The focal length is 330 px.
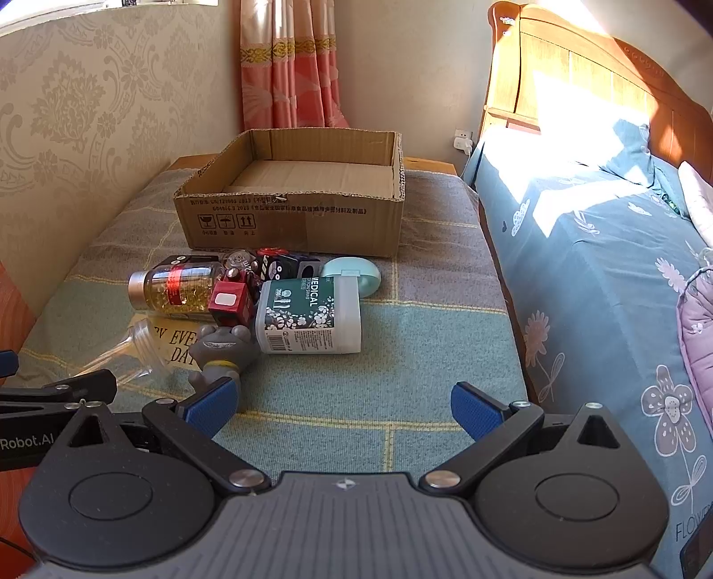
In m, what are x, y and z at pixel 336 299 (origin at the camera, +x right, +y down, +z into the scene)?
(-0.007, -0.005, 0.267)

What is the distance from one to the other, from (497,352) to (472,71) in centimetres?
147.7

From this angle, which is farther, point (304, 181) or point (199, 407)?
point (304, 181)

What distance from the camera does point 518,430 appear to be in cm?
7.1

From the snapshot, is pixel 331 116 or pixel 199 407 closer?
pixel 199 407

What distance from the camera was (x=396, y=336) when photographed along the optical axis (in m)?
0.297

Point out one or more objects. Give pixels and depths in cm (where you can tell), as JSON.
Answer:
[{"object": "open cardboard box", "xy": [294, 214], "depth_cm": 32.8}, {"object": "mint case", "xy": [352, 269]}, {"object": "red cube", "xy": [230, 303], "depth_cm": 25.8}, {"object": "white-green MEDICAL container", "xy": [308, 314], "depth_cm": 25.7}, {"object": "blue floral cover", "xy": [602, 267], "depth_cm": 54.5}, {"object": "clear empty jar", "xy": [120, 352]}]

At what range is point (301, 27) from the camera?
0.778m

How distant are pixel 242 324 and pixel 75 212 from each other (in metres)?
0.355

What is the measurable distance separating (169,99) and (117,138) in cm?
18.9

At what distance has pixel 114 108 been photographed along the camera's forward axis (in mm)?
374

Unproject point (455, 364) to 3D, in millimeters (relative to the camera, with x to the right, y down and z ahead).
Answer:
(96, 52, 277)

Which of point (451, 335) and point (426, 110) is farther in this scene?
point (426, 110)

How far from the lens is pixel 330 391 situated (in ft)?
0.846

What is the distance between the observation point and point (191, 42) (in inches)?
20.46

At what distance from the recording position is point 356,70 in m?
1.216

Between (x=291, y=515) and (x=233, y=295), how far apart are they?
0.234m

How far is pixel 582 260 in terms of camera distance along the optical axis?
579mm
